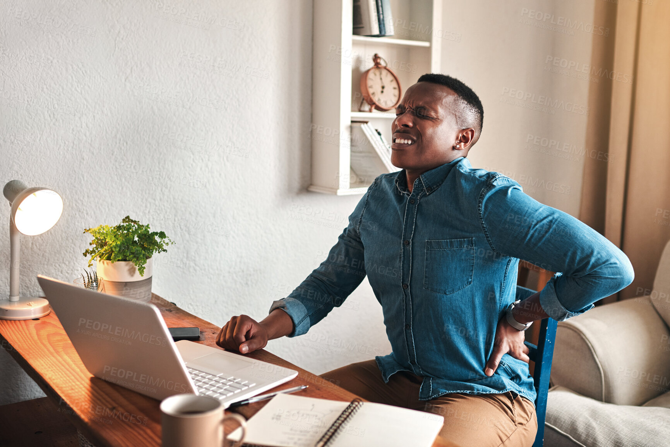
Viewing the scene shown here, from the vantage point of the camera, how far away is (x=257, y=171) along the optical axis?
204 cm

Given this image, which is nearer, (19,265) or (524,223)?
(524,223)

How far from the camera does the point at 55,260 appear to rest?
1658 mm

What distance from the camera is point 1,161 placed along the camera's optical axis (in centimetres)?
155

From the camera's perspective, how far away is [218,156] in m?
1.94

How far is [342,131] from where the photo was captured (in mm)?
2027

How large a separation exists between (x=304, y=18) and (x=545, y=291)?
134cm

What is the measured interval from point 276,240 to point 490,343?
1.01 metres

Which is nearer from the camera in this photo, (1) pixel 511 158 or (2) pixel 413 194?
(2) pixel 413 194

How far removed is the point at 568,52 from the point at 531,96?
262 mm

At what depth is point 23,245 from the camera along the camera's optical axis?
1.60 meters

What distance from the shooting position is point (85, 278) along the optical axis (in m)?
1.64

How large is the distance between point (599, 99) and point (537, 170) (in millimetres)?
453

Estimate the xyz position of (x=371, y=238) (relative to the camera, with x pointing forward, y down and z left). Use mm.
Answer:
(1491, 41, -97)

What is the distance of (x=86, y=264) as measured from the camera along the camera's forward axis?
1.71 m

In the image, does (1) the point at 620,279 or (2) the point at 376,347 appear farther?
(2) the point at 376,347

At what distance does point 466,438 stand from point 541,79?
7.04 ft

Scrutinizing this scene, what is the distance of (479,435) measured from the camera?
3.87 ft

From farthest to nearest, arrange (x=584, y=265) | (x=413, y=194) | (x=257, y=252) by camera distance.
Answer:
(x=257, y=252), (x=413, y=194), (x=584, y=265)

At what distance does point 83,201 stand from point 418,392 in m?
1.12

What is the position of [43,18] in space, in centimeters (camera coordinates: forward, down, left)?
(156, -57, 82)

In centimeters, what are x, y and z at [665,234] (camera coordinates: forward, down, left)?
(238, 5, -141)

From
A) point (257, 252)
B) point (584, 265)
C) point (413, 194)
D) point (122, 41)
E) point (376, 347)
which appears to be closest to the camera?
point (584, 265)
